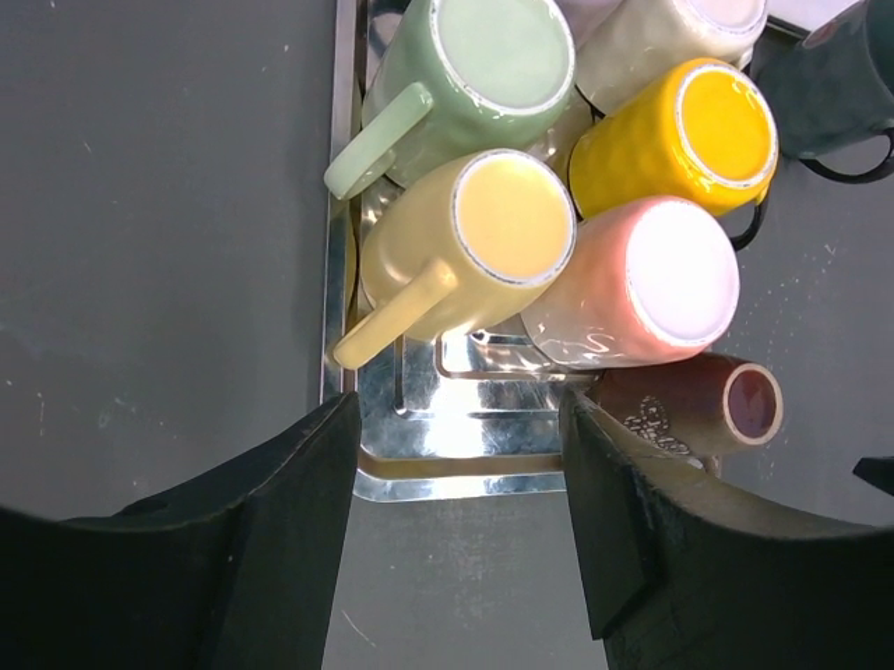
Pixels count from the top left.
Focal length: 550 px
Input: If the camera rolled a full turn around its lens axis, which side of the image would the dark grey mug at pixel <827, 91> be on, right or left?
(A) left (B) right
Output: B
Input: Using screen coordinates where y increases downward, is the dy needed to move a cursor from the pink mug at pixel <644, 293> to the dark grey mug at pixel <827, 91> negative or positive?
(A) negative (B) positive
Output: A
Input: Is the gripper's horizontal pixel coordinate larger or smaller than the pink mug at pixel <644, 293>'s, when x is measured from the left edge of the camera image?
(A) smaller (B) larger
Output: A
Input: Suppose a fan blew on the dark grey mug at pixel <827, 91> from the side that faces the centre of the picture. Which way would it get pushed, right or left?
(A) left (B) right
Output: B
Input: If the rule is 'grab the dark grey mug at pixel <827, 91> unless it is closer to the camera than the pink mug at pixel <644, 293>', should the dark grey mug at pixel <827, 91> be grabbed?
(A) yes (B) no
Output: A
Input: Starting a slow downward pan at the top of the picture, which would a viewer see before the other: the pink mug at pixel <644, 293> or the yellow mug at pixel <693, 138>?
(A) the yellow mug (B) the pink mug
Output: A
